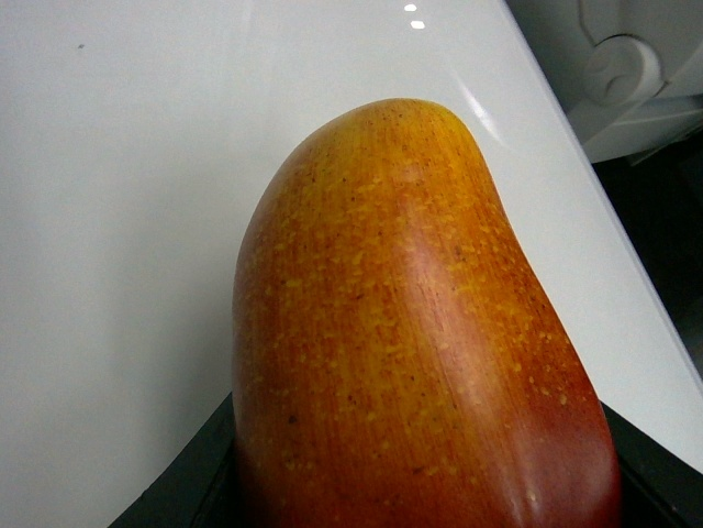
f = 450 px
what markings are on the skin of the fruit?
It has small pale flecks and a few dark specks all over.
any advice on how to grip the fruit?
Gently, it could bruise
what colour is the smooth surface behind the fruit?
White
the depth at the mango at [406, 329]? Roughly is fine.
approximately 6 centimetres
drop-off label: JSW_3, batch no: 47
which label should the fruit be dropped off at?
JSW_3
